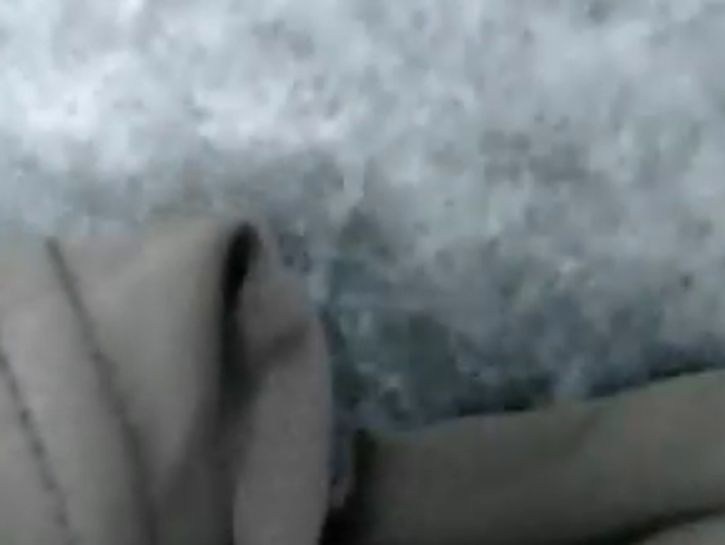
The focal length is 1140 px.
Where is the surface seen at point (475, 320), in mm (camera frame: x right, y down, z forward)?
(11, 5, 119)

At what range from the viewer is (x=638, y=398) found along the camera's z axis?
4.51 inches

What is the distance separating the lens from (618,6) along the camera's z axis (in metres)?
0.102

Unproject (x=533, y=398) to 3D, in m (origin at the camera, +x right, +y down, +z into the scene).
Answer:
(0.018, 0.013, 0.124)

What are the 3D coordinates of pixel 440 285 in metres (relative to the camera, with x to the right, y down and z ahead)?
(0.008, 0.001, 0.117)

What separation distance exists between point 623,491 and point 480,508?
14 mm

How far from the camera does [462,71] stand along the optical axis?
0.343 ft

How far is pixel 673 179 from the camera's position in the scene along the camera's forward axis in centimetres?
11.1

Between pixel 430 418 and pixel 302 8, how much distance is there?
0.155 ft

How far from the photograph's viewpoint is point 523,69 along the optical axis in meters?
0.105

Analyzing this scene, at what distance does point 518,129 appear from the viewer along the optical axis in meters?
0.108

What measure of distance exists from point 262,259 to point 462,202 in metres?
0.022

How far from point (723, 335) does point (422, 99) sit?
0.040 metres

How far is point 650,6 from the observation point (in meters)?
0.102

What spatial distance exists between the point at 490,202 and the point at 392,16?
0.068ft

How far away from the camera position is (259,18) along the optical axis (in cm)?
10.1

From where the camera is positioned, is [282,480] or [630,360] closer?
[282,480]

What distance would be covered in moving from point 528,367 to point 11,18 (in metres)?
0.062

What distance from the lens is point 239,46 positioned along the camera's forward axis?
102 millimetres
